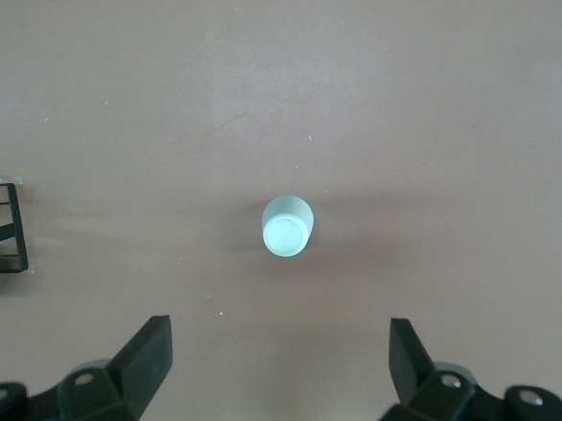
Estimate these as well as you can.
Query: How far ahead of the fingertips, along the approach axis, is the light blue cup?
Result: 29.7 cm
